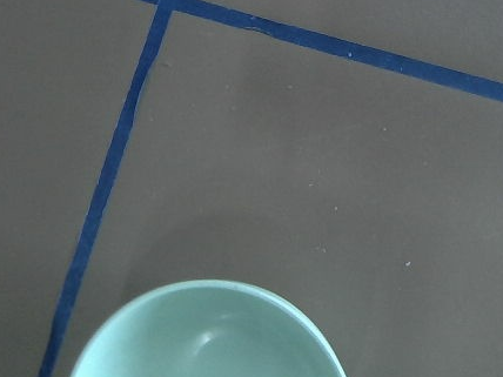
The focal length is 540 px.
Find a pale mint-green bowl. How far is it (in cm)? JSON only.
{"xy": [201, 335], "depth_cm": 29.5}
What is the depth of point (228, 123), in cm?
31.2
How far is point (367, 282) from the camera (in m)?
0.297
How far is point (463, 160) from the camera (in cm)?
29.9
